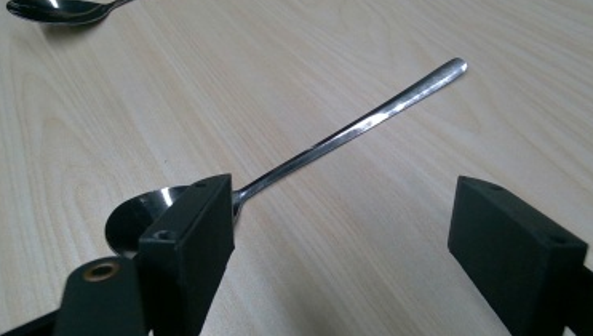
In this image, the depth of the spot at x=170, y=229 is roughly 7.0cm.
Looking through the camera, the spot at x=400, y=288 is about 13.0cm away.
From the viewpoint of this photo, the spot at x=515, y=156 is 15.3cm away.
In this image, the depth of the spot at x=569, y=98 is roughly 16.6cm.
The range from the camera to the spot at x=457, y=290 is 12.8cm.
